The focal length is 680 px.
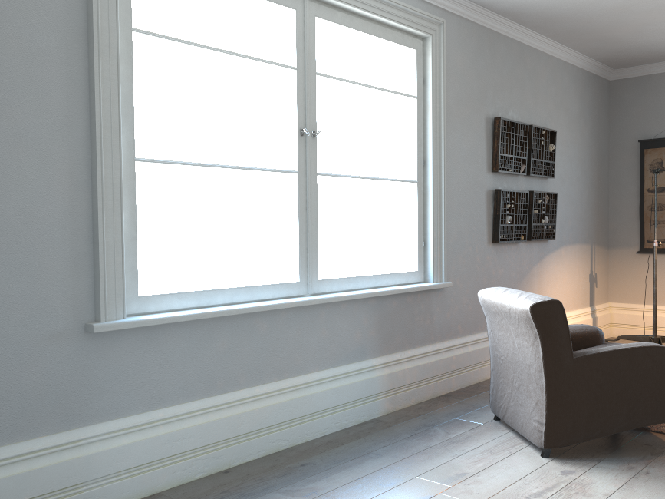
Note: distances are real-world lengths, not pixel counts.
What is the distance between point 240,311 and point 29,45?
1449 mm

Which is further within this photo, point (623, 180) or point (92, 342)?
point (623, 180)

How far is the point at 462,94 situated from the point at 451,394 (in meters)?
2.12

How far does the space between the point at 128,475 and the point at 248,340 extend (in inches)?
33.7

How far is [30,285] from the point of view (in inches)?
103

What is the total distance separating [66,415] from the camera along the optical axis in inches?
107

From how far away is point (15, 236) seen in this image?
2.57 m

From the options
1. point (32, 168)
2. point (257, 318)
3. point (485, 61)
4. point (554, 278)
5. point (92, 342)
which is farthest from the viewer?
point (554, 278)

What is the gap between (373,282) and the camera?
4206mm

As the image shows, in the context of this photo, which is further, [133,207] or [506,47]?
[506,47]

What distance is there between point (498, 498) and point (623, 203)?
16.1ft

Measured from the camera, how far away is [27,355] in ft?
8.54

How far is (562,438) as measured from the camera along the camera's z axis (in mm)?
3319

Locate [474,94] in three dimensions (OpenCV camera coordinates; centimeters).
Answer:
(105, -114, 500)

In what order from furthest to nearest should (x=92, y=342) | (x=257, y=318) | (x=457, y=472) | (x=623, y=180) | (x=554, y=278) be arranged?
(x=623, y=180)
(x=554, y=278)
(x=257, y=318)
(x=457, y=472)
(x=92, y=342)

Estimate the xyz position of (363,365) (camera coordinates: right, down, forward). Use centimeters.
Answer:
(18, 69, 406)

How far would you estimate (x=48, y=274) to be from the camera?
2660 millimetres

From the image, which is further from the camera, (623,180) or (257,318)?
(623,180)

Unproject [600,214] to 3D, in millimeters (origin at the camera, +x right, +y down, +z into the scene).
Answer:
(2729, -354, 6867)

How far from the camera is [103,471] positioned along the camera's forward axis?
2792mm

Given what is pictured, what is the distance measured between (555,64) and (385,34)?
243 centimetres

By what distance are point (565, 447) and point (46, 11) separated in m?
3.14

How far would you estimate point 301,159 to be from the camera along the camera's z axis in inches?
147
